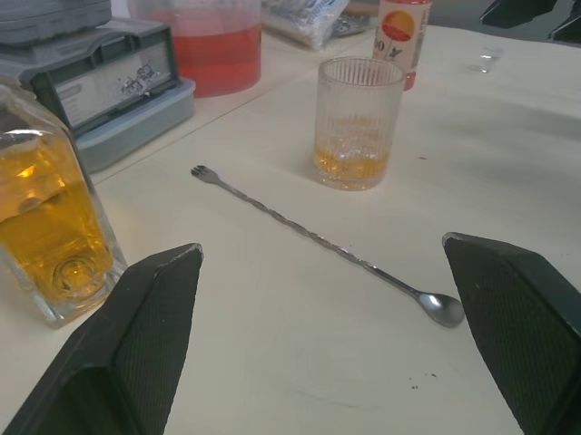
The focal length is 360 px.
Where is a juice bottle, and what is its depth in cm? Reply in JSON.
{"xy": [400, 33], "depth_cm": 43.2}
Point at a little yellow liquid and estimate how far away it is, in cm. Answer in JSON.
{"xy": [51, 233], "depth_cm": 17.9}
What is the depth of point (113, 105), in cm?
34.0
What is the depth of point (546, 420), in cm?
6.3
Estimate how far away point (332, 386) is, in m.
0.184
